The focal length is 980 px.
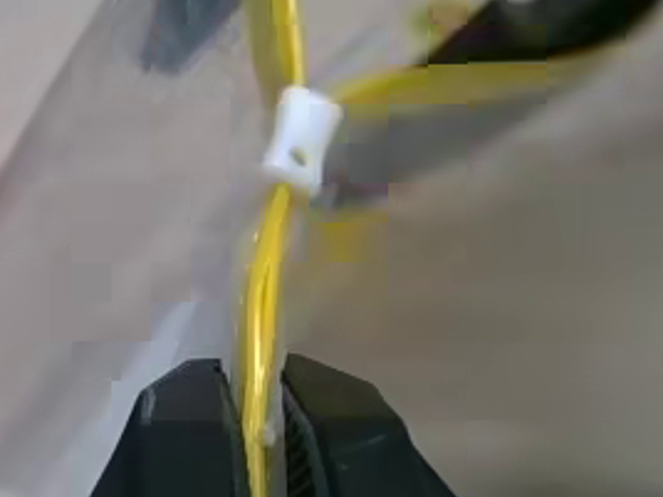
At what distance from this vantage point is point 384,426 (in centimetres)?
8.0

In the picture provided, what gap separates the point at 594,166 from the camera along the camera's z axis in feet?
0.774

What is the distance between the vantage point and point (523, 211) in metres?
0.237

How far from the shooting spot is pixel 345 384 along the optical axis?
0.087 metres

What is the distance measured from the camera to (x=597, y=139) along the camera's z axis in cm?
24.0

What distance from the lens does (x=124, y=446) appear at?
0.077 meters

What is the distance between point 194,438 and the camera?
0.248 ft

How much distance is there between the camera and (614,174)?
0.232 meters

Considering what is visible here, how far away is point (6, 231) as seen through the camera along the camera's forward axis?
36.0 centimetres
